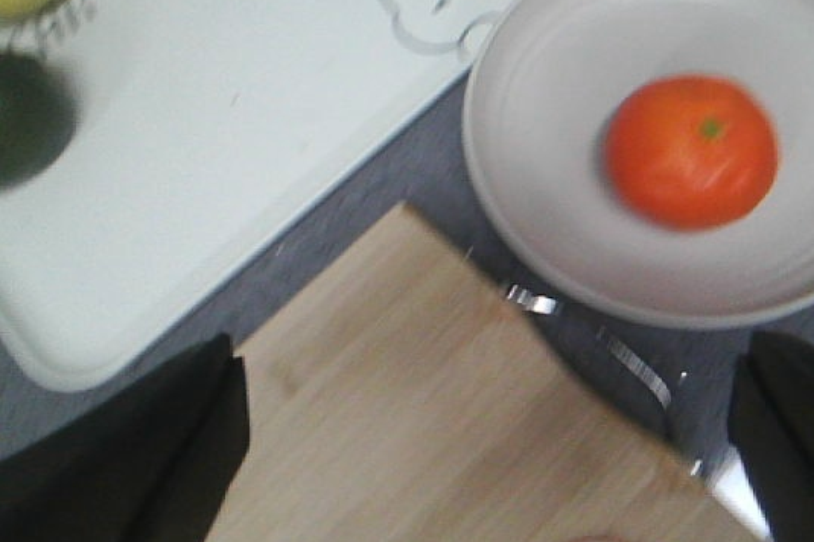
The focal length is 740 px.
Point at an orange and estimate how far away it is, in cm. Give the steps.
Pixel: (689, 143)
Opposite edges: (604, 163), (775, 141)
Size in the image = sqrt((775 - 604)^2 + (163 - 141)^2) = 172 px
Real size: about 6.9 cm
Distance from the camera = focal length * real size / size in the image = 740 * 6.9 / 172 = 29.7 cm
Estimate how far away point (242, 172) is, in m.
0.378
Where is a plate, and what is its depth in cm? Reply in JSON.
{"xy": [665, 3], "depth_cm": 37.1}
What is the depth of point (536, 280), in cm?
34.5
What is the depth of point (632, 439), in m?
0.309
